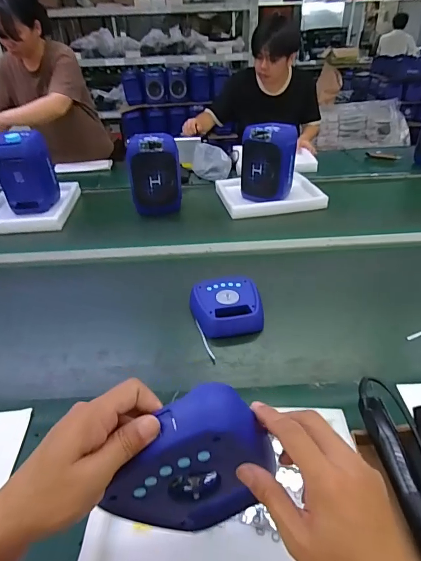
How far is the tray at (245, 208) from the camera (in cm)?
135.2
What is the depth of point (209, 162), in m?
1.492
